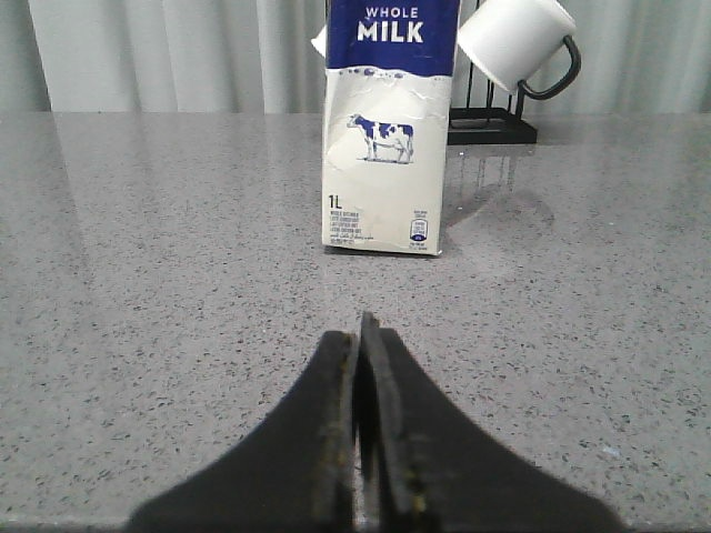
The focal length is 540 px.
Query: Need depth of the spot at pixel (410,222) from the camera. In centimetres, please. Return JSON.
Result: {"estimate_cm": 33.6}
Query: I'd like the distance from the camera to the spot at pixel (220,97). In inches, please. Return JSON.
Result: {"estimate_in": 29.9}
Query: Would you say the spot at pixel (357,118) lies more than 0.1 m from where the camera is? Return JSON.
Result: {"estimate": true}
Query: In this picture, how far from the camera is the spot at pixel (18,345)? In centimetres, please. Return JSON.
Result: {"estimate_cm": 26.5}
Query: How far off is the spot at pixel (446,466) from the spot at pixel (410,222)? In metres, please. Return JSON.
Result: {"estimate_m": 0.273}
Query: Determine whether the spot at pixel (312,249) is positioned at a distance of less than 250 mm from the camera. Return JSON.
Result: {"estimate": false}
